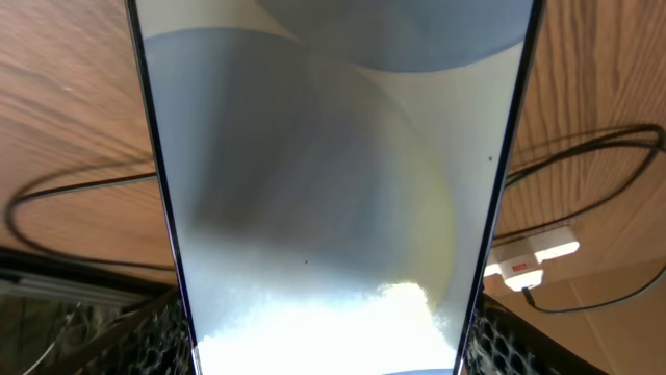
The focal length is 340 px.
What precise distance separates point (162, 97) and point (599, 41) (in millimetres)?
235

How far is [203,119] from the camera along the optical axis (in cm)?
6.7

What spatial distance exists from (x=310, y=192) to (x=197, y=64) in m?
0.03

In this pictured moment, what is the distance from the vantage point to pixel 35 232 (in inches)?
11.05

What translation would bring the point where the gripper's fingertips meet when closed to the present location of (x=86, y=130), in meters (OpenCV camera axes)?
(-0.144, -0.067, 0.101)

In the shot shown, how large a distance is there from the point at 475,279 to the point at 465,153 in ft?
0.11

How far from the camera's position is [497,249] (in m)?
0.48

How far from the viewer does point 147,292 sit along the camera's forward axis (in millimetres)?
416

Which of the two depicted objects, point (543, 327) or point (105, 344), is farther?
point (543, 327)

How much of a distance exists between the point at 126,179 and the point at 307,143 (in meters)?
0.22

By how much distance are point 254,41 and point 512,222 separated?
0.43 meters

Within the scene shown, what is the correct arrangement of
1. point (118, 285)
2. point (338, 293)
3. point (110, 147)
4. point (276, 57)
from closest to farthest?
point (276, 57)
point (338, 293)
point (110, 147)
point (118, 285)

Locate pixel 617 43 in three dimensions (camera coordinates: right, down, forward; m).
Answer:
(0.166, -0.085, 0.196)

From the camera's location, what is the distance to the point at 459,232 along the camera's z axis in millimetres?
78

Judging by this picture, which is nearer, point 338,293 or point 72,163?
point 338,293

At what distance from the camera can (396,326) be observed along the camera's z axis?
0.09 meters

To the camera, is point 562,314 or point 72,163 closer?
point 72,163

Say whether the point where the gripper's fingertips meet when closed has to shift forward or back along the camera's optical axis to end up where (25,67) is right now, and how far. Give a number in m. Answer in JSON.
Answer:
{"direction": "forward", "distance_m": 0.062}

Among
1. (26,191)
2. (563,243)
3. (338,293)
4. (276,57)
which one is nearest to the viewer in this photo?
(276,57)

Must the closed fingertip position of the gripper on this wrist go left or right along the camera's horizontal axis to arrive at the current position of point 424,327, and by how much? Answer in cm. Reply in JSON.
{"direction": "right", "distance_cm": 2.4}

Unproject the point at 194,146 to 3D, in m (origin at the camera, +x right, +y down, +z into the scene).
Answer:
(-0.029, -0.009, 0.069)

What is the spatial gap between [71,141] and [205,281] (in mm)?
181

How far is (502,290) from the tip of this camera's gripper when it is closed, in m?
0.77

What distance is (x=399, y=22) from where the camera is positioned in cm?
6.1

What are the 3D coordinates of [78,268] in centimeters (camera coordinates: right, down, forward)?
(-26.2, 8.2, 34.4)

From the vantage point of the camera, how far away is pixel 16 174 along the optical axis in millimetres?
218

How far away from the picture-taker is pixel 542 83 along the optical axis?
215 millimetres
